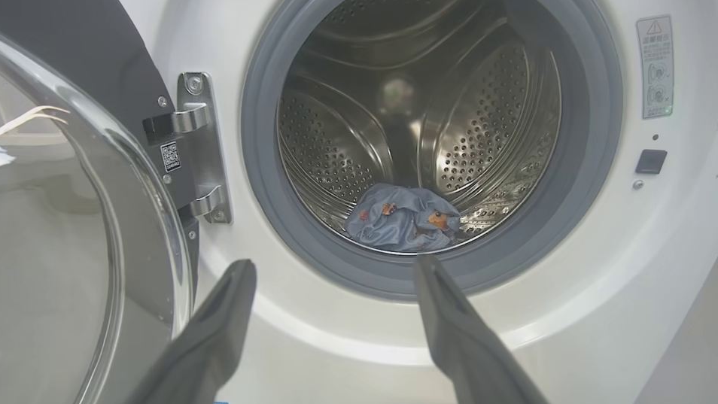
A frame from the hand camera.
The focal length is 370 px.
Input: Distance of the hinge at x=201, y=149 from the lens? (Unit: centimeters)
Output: 30.4 cm
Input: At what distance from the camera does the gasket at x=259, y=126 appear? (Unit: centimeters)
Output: 30.9 cm
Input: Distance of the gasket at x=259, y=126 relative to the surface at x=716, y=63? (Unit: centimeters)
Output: 36.1 cm
